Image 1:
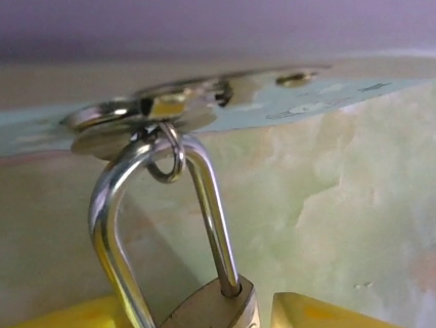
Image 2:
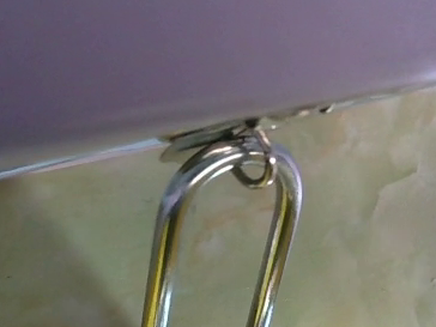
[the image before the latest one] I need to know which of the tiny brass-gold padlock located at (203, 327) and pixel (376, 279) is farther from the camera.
Measured from the camera, the farther of the tiny brass-gold padlock located at (203, 327) and pixel (376, 279) is pixel (376, 279).

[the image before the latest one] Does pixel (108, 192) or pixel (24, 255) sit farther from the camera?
Between pixel (108, 192) and pixel (24, 255), the object deeper in the scene is pixel (24, 255).

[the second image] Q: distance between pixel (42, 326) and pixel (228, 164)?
Measured in 3D, the distance from pixel (42, 326) to pixel (228, 164) is 0.053 m.

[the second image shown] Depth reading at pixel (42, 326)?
The distance between the lens and pixel (42, 326) is 0.090 m.

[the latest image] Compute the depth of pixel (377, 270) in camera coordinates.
Pixel (377, 270) lies at roughly 0.136 m from the camera.

